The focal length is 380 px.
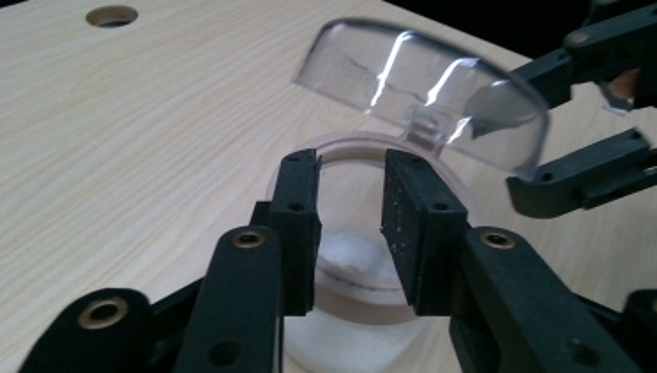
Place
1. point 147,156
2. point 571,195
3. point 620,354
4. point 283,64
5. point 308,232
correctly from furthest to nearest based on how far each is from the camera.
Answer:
point 283,64
point 147,156
point 571,195
point 308,232
point 620,354

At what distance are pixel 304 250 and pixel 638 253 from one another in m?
0.280

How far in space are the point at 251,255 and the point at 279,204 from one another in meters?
0.016

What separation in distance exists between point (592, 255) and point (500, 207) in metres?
0.064

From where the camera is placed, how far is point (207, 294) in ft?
0.198

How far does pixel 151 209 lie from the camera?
0.788 ft

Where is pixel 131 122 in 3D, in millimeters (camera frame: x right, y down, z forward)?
(-150, -48, 289)

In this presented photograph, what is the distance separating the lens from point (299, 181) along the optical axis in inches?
3.66

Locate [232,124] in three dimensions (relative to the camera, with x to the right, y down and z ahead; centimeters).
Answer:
(-7.5, -4.8, 29.9)

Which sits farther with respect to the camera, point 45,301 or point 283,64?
point 283,64

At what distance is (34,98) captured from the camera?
29.6cm

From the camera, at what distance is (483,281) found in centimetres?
6.6

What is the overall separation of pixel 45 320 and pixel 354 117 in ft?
0.800

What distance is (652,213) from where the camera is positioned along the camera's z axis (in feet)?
0.934

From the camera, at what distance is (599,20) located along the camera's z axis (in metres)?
0.158

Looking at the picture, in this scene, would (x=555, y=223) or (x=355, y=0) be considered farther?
(x=355, y=0)

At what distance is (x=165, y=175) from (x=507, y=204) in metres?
0.241

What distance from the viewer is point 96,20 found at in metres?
0.395

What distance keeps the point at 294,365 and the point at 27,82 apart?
31.0cm

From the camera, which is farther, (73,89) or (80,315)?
(73,89)

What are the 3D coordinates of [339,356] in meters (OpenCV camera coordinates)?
(0.005, 0.074, 0.168)

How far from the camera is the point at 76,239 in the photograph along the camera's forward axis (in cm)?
22.2

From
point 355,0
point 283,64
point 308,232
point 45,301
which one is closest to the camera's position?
point 308,232
